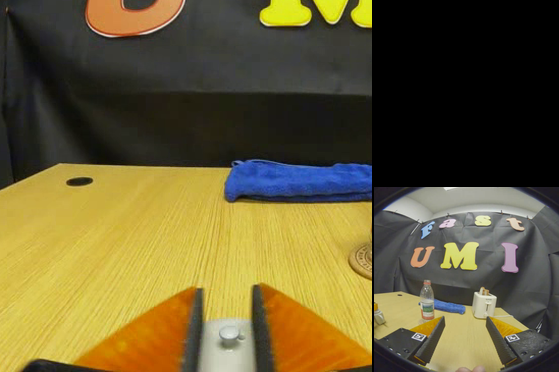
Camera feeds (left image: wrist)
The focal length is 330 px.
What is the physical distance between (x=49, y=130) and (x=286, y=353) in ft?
2.839

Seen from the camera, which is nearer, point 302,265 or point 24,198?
point 302,265

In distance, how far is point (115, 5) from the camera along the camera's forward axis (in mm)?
678

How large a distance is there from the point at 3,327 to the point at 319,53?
0.702m

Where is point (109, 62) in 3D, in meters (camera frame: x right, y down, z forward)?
(-0.191, -0.326, 0.709)

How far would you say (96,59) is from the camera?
71.7 centimetres

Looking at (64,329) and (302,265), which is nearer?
(64,329)

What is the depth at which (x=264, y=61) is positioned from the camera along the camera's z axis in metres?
0.607

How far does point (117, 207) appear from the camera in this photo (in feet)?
1.629

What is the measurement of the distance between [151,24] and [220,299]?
67.2cm

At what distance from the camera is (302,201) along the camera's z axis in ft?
1.603

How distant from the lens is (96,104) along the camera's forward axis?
2.469 feet

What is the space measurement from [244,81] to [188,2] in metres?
0.257

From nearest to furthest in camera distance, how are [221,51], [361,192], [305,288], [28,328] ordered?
[28,328]
[305,288]
[361,192]
[221,51]

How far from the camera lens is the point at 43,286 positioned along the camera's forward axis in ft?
0.919

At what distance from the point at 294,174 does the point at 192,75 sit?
329 mm

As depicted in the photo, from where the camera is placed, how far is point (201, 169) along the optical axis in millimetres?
717

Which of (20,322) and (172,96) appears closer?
(20,322)

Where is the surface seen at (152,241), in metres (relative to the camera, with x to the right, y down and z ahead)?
(-0.041, 0.075, 0.383)

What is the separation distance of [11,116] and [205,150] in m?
0.569

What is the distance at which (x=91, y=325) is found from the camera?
0.230 metres

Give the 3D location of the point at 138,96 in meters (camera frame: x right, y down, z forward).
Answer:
(-0.114, -0.229, 0.712)

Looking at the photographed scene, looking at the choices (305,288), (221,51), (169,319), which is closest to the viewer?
(169,319)
